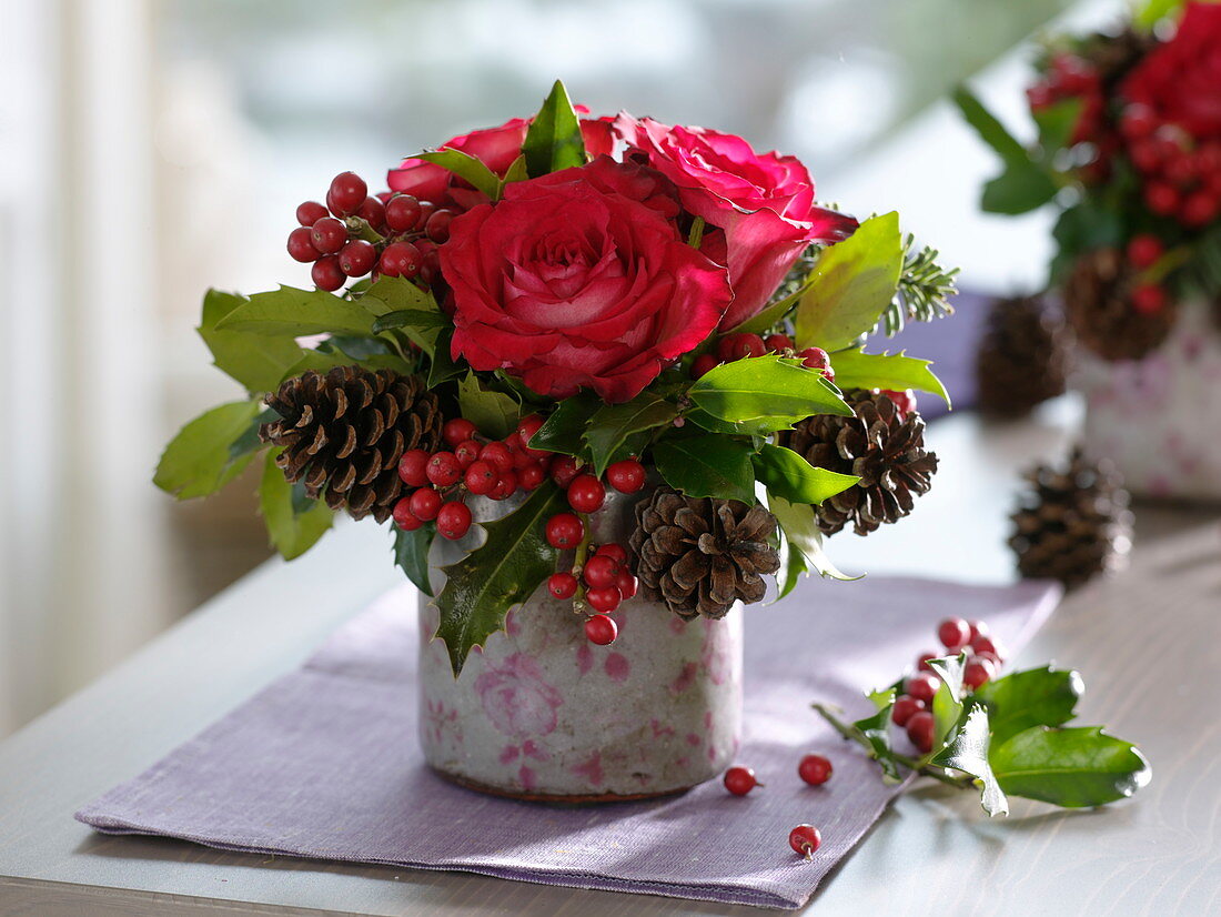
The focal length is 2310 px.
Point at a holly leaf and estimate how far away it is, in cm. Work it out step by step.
Location: (496, 574)
Opposite edges: (447, 650), (557, 489)
Apparent size = √((557 − 447)² + (650 − 489)²) = 195 px
Actual size ≈ 5.9 cm
Depth = focal length × actual size / apparent size = 2310 × 5.9 / 195 = 69.9 cm
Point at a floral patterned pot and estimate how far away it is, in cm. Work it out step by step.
Location: (583, 694)
Opposite edges: (419, 696), (742, 694)
Apparent size = √((742 − 419)² + (696 − 694)²) = 323 px
Actual size ≈ 10.3 cm
Depth = focal length × actual size / apparent size = 2310 × 10.3 / 323 = 73.7 cm
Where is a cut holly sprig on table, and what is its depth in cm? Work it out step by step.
Location: (992, 731)
Opposite edges: (815, 704), (1151, 772)
Apparent size = √((1151 − 815)² + (772 − 704)²) = 343 px
Actual size ≈ 11.2 cm
Depth = focal length × actual size / apparent size = 2310 × 11.2 / 343 = 75.4 cm
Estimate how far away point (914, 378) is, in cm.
73.2
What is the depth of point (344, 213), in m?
0.713
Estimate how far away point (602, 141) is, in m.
0.725
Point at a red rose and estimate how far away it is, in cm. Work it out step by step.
Location: (582, 281)
Opposite edges: (444, 276), (728, 283)
Apparent size = √((728 − 444)² + (283 − 276)²) = 284 px
Actual size ≈ 8.3 cm
Depth = focal length × actual size / apparent size = 2310 × 8.3 / 284 = 67.5 cm
